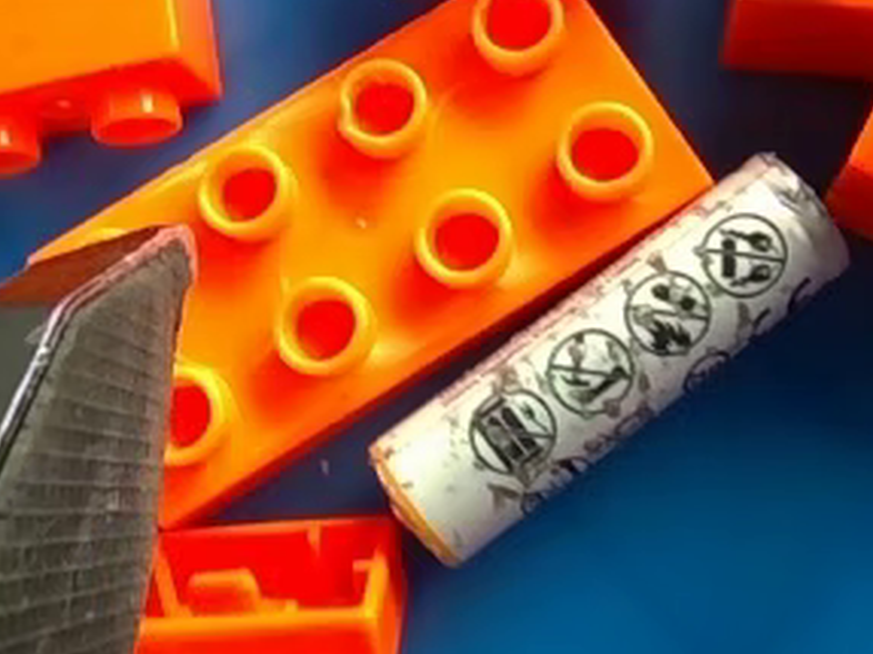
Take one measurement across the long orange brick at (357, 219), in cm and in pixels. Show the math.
True size ~ 3.1 cm
Opposite edges: (282, 100), (446, 360)
Size in pixels = sqrt((446 - 282)**2 + (360 - 100)**2) = 307 px
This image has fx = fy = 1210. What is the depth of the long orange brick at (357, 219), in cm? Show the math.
Distance = focal length * true size / size in pixels = 1210 * 3.1 / 307 = 12.2 cm
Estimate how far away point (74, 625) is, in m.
0.072
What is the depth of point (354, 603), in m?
0.108
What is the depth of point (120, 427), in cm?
8.4
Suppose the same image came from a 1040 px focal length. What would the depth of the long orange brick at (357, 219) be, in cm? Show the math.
Distance = focal length * true size / size in pixels = 1040 * 3.1 / 307 = 10.5 cm
